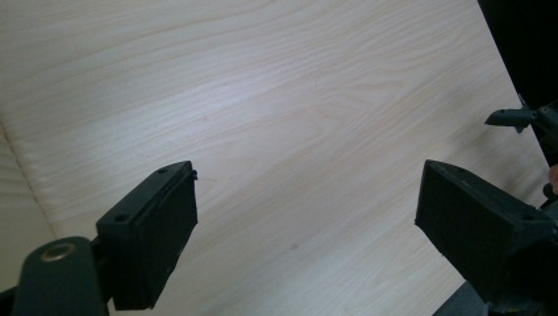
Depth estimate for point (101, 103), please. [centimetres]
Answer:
21.7 centimetres
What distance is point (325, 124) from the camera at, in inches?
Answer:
11.3 inches
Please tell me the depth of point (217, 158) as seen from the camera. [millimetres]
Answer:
245 millimetres
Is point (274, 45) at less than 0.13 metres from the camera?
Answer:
nope
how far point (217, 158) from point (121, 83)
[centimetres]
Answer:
9.5 centimetres
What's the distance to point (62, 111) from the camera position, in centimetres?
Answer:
20.7 centimetres
